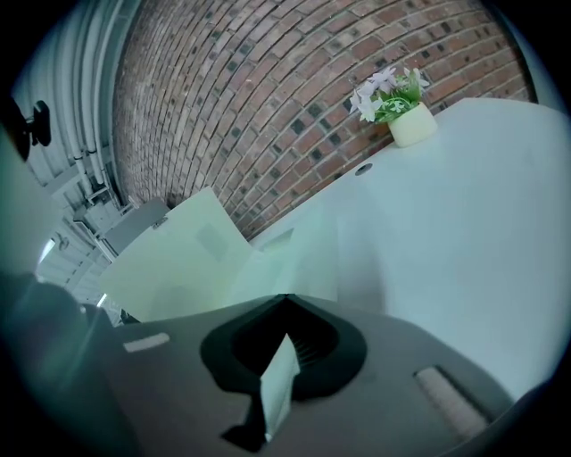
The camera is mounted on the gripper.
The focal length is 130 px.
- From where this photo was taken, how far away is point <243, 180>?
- 60.0 centimetres.
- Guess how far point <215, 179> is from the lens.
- 63.9 centimetres.
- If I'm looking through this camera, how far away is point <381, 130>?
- 32.2 centimetres.
